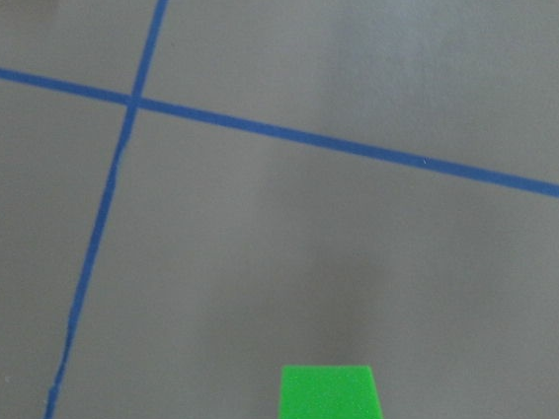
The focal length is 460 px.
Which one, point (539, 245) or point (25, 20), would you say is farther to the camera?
point (25, 20)

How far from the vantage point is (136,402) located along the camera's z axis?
1.228 ft

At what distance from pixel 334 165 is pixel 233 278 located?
125 millimetres

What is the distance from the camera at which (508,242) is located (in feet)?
1.15

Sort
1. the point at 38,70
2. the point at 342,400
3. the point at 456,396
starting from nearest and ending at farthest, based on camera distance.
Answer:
the point at 342,400 → the point at 456,396 → the point at 38,70

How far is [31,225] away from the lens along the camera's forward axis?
40.7cm

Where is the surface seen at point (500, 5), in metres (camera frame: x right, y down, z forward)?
(0.182, -0.168, 0.373)

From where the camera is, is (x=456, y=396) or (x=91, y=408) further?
(x=91, y=408)

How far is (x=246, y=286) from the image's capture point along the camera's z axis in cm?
37.4

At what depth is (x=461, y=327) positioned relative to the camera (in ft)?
1.14

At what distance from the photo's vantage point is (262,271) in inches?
14.71

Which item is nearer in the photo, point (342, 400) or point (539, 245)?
point (342, 400)

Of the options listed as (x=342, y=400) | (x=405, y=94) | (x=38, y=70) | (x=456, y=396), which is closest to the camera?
(x=342, y=400)

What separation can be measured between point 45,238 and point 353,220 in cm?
26.7

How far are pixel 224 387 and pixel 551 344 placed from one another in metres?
0.25

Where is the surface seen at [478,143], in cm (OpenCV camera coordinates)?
(15.9, -5.3, 36.2)

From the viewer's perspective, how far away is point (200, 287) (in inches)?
14.92

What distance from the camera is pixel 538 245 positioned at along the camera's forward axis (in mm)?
347

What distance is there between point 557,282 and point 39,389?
1.406 feet

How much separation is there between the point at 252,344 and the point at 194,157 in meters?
0.17

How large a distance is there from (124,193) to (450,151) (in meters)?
0.28

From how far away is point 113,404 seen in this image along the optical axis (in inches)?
14.84

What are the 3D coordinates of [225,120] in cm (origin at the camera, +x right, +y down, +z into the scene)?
(-4.6, -7.6, 39.5)
